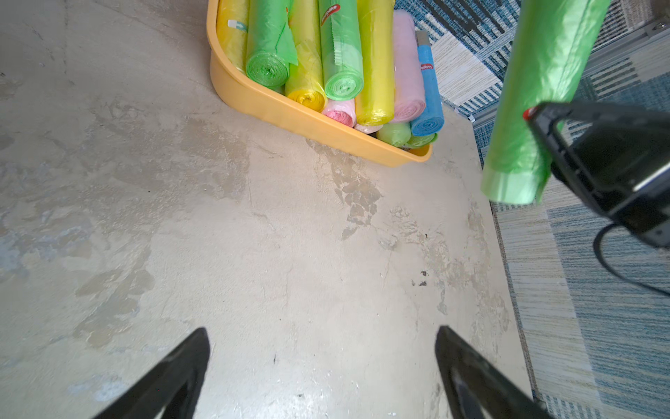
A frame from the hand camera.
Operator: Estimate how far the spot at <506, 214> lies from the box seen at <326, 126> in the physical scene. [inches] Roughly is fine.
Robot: 26
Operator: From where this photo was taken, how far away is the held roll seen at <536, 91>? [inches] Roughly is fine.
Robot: 7
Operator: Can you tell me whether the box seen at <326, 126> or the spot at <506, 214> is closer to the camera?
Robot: box seen at <326, 126>
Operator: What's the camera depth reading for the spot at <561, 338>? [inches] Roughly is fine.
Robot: 22
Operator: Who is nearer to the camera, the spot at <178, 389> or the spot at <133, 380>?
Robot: spot at <178, 389>
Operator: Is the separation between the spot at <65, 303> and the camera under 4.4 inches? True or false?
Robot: false
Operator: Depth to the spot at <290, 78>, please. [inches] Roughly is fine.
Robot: 10
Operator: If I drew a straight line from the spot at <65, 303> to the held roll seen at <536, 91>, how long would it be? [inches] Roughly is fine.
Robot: 15
